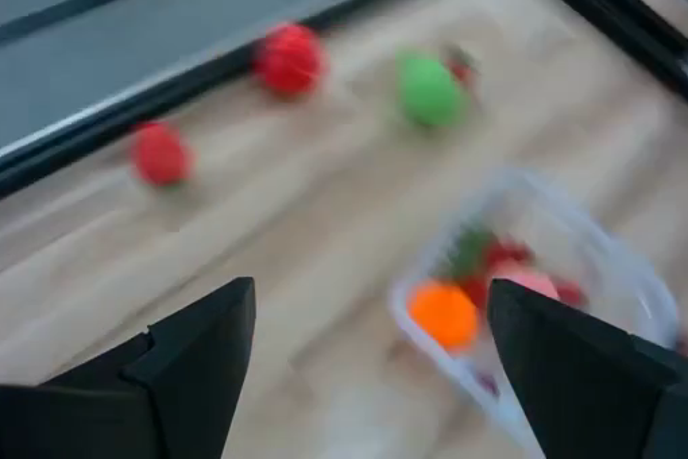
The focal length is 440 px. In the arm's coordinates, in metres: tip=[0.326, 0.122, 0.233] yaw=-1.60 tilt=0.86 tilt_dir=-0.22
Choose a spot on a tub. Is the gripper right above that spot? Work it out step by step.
Tub: pixel (610, 286)
Going straight down, the gripper lands at: (278, 397)
Gap right in the image ≈ 0.295 m
Gap up in the image ≈ 0.100 m
Image right, in the arm's axes = (cos(yaw), sin(yaw)) = (cos(-1.60), sin(-1.60)) = (-0.029, -1.000)
Image up, in the arm's axes = (-sin(yaw), cos(yaw)) = (1.000, -0.029)
Move = gap right × image right + gap up × image up = 0.295 × (-0.029, -1.000) + 0.100 × (1.000, -0.029) = (0.091, -0.298) m
Goal = tip + move = (0.326, 0.122) + (0.091, -0.298) = (0.417, -0.176) m
Distance to move = √(0.091² + (-0.298)²) = 0.312 m
Lined up (within 0.02 m)? 0.312 ≥ 0.02, so no
